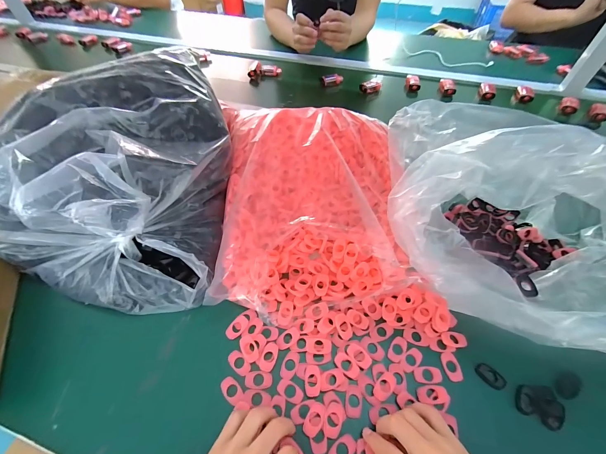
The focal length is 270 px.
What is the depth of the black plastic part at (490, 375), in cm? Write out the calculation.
Endpoints: (476, 364), (504, 388)
Real size ~ 4.4 cm
Size in pixels = sqrt((504 - 476)**2 + (388 - 364)**2) = 37 px
Depth = focal length * real size / size in pixels = 270 * 4.4 / 37 = 32.1 cm
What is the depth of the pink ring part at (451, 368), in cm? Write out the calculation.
Endpoints: (443, 351), (458, 381)
Real size ~ 4.2 cm
Size in pixels = sqrt((458 - 443)**2 + (381 - 351)**2) = 34 px
Depth = focal length * real size / size in pixels = 270 * 4.2 / 34 = 33.4 cm
